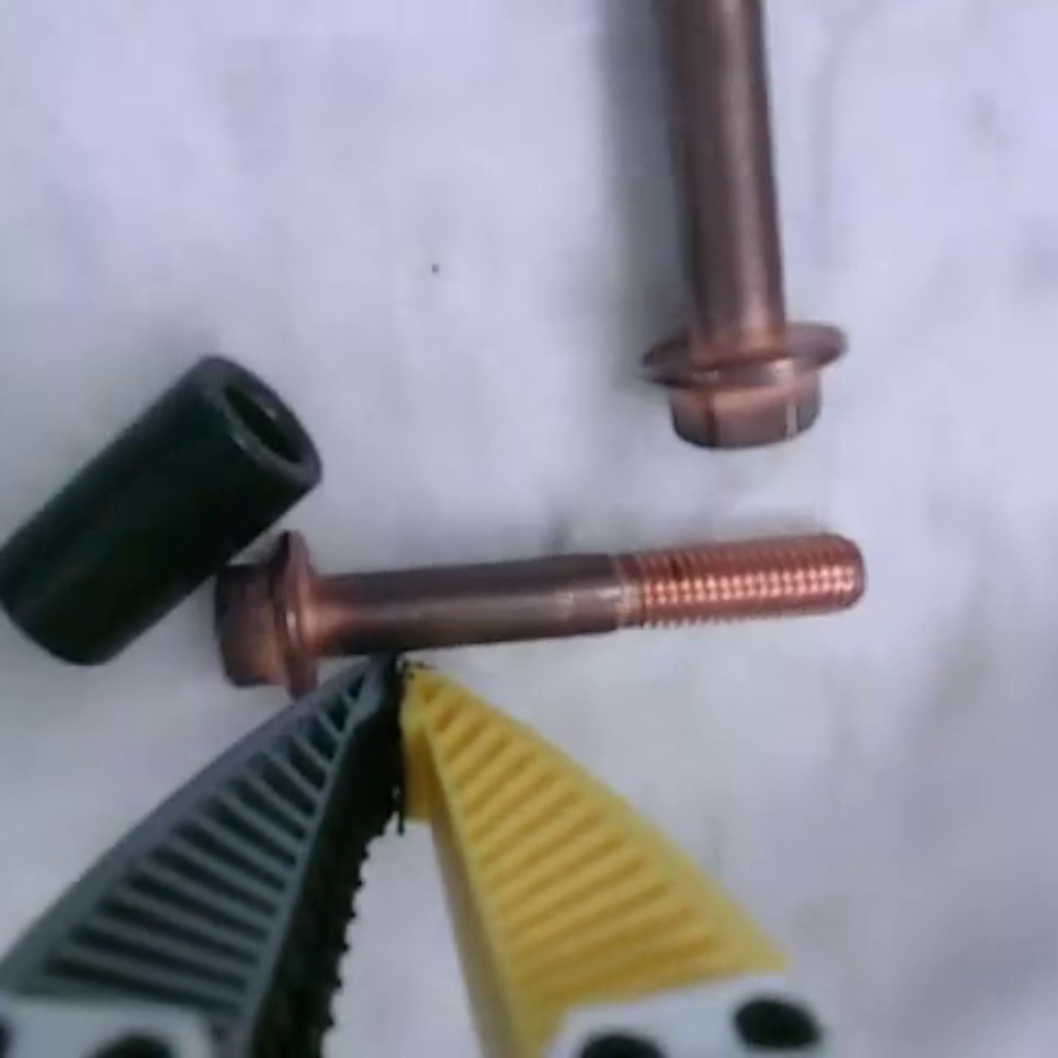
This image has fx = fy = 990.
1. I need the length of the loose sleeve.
3.8 centimetres
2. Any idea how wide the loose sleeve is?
1.8 centimetres
